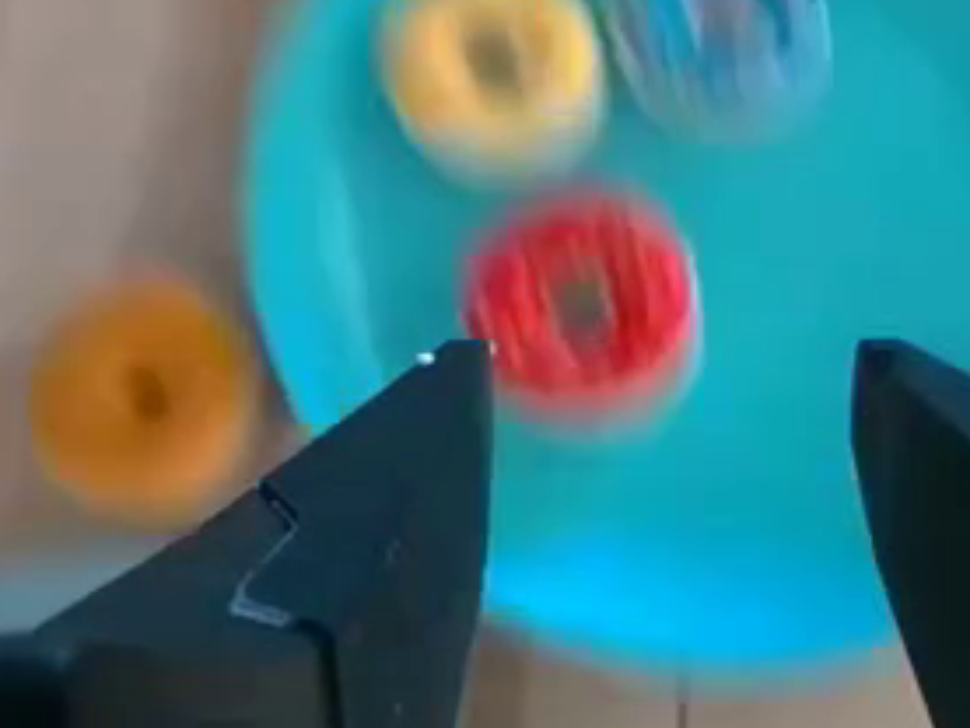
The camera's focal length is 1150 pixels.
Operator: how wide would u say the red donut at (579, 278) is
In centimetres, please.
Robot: 4.8 cm
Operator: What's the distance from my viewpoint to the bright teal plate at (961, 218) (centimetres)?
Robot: 25.7 cm
